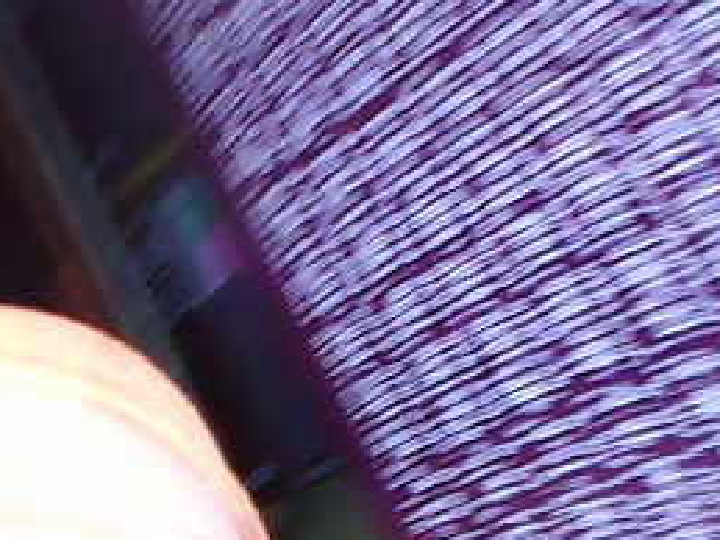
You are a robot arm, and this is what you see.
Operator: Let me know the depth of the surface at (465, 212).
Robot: Roughly 0.240 metres
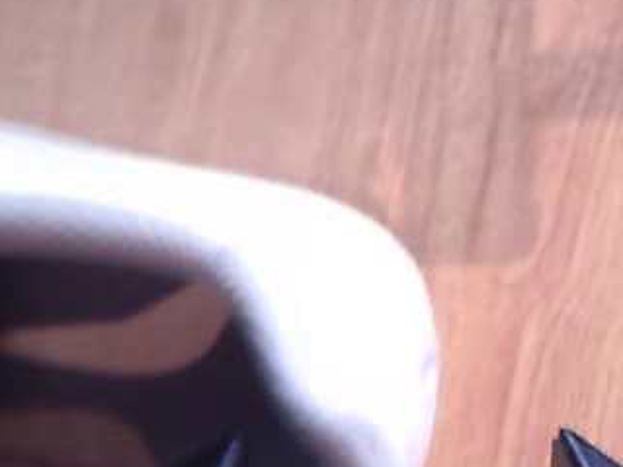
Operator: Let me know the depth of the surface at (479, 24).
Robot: Roughly 0.207 metres
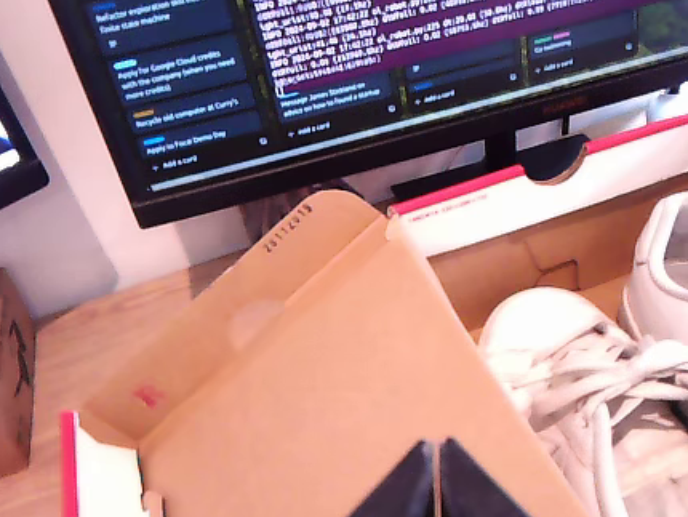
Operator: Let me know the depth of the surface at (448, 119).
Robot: Roughly 0.459 metres
